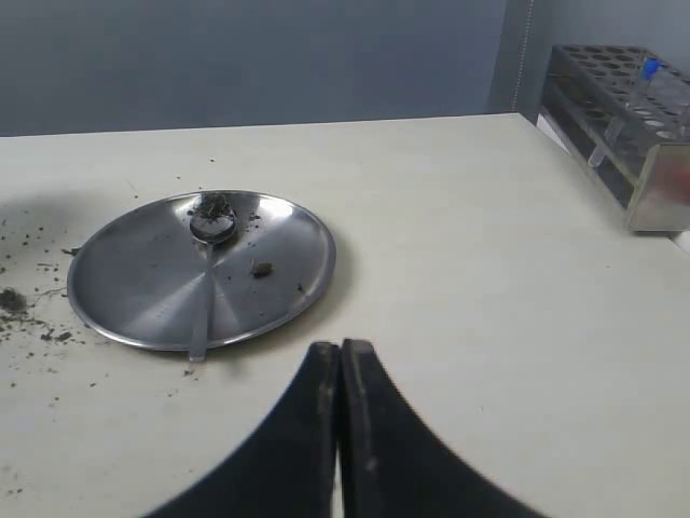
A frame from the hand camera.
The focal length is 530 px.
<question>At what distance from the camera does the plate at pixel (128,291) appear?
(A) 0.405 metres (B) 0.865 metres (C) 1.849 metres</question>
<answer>(A) 0.405 metres</answer>
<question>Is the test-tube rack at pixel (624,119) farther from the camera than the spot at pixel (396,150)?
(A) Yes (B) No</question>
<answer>(B) No</answer>
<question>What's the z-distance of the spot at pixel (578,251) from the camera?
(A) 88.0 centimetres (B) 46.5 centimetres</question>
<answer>(B) 46.5 centimetres</answer>
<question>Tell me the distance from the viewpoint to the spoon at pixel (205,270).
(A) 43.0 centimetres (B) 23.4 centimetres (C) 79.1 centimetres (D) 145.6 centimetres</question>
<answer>(A) 43.0 centimetres</answer>
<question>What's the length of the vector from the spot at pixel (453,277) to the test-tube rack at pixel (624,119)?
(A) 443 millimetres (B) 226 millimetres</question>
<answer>(B) 226 millimetres</answer>
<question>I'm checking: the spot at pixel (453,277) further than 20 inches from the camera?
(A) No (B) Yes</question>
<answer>(A) No</answer>
